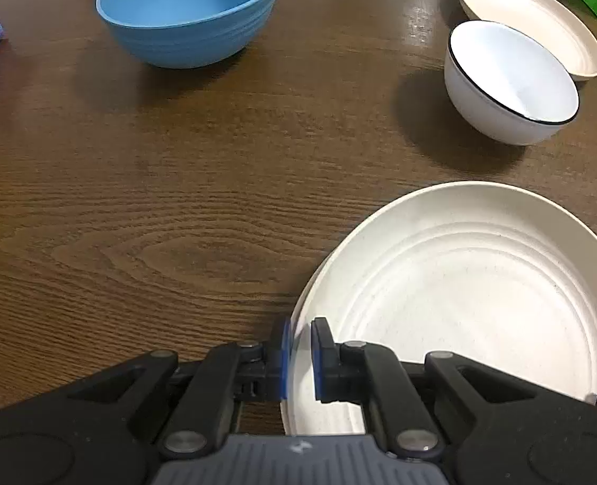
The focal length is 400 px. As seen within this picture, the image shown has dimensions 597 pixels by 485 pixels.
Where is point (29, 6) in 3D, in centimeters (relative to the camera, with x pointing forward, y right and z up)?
(35.6, -35.1, 30.1)

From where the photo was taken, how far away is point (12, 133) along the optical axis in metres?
0.267

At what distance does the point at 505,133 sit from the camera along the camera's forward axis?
244 mm

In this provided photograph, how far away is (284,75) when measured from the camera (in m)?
0.298

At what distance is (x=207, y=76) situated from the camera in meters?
0.295

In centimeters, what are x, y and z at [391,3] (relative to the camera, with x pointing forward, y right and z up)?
(35.6, 9.8, 25.1)

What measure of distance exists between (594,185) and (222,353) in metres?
0.336

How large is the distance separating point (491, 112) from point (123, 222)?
25.3cm

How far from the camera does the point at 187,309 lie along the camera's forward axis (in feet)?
0.718

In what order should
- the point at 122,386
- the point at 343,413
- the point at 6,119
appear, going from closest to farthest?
the point at 122,386 < the point at 343,413 < the point at 6,119

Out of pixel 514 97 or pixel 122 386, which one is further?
pixel 514 97

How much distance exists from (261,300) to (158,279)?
0.207 ft

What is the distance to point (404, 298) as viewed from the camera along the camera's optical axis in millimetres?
193

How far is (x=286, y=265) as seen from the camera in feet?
0.763

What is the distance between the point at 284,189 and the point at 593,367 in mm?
222

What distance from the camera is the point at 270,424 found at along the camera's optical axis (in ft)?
0.639

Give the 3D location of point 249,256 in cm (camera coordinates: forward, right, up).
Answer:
(23.4, -2.9, -0.8)

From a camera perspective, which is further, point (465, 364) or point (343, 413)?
point (343, 413)

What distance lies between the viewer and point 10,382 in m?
0.190

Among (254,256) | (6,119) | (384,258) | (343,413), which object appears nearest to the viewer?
(343,413)

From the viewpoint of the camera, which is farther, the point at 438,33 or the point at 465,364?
the point at 438,33

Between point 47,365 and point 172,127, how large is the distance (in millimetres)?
185

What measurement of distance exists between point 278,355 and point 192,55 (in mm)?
231
